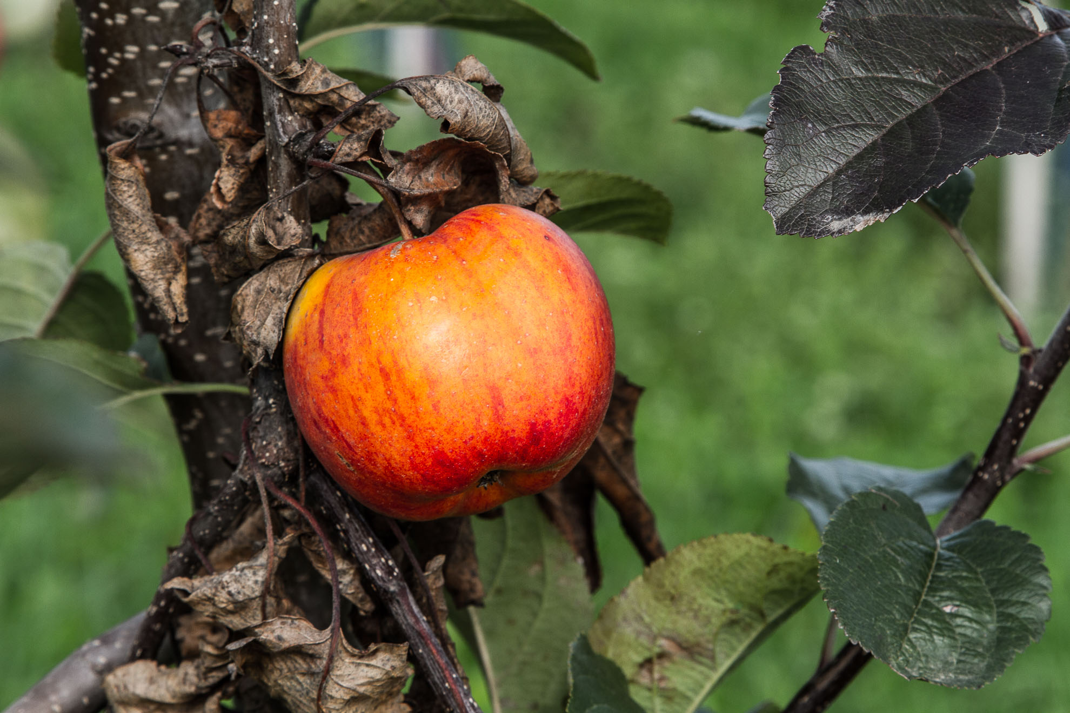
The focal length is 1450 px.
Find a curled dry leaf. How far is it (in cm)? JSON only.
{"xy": [623, 470], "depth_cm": 41.3}
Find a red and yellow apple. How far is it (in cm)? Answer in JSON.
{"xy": [450, 365], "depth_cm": 30.5}
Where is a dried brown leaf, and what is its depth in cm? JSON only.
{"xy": [147, 236], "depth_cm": 34.5}
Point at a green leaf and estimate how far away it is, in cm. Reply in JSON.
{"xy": [933, 590], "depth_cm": 34.4}
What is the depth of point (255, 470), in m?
0.328
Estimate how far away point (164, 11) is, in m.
0.386
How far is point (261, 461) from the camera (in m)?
0.331
